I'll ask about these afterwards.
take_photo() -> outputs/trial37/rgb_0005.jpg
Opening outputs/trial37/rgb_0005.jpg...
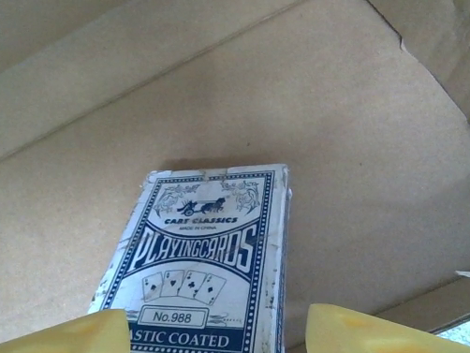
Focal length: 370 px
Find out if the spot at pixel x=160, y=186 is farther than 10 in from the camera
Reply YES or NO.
NO
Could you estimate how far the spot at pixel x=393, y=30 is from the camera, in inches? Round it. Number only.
8
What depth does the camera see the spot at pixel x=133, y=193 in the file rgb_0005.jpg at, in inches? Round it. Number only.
8
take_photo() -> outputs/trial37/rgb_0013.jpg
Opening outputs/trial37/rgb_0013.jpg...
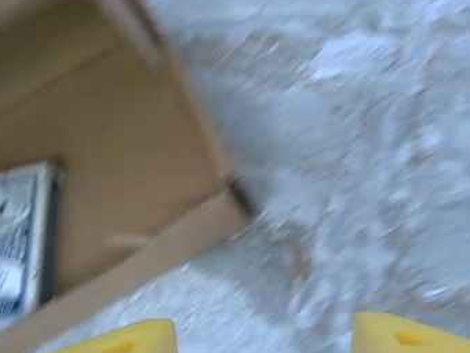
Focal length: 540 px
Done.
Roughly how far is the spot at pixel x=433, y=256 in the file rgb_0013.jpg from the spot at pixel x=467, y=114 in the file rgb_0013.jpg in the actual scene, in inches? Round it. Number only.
3
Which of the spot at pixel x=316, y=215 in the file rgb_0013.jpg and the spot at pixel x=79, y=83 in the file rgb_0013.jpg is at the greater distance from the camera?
spot at pixel x=79, y=83 in the file rgb_0013.jpg
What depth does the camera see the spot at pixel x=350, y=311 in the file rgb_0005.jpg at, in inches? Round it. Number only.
3
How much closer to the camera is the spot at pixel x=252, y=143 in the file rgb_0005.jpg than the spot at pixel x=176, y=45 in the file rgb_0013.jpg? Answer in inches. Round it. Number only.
6
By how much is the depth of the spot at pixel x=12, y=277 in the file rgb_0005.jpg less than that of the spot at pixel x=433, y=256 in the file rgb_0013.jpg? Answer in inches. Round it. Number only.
2
